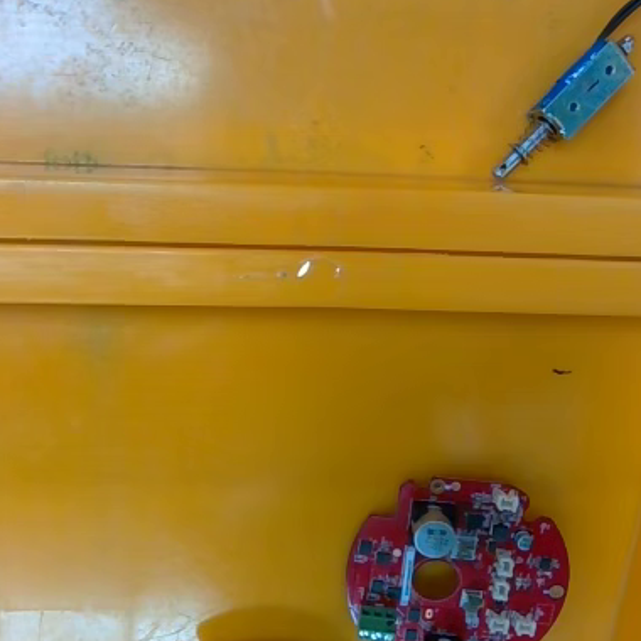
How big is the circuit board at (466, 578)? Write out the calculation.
Actual size ≈ 9.1 cm
Edges: (354, 545), (561, 606)
Apparent size = √((561 - 354)² + (606 - 545)²) = 216 px
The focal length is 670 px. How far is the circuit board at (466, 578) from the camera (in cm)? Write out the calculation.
Depth = focal length · actual size / apparent size = 670 · 9.1 / 216 = 28.2 cm
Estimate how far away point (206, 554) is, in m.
0.275
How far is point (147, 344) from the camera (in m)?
0.243
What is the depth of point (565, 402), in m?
0.263
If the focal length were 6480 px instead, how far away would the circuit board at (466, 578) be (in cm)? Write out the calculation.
Depth = focal length · actual size / apparent size = 6480 · 9.1 / 216 = 273.0 cm
